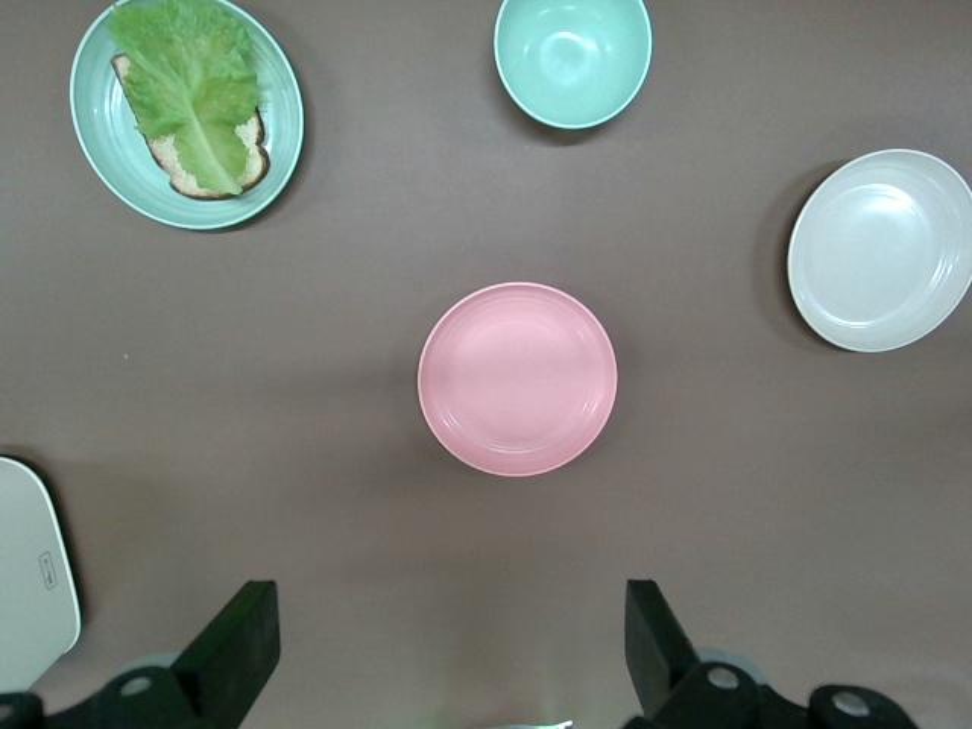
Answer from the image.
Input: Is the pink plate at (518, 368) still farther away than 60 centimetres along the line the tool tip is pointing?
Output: no
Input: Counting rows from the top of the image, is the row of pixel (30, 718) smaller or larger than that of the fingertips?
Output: larger
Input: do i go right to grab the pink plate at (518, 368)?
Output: yes
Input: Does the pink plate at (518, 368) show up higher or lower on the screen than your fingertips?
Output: higher
